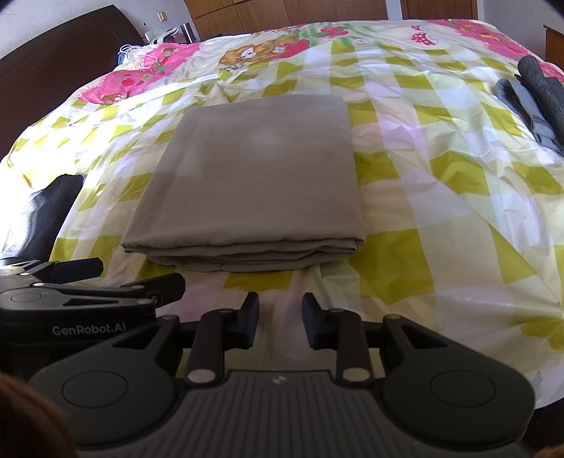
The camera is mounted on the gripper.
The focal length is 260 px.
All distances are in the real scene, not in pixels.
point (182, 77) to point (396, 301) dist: 87 cm
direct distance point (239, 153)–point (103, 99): 83 cm
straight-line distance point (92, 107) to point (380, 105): 87 cm
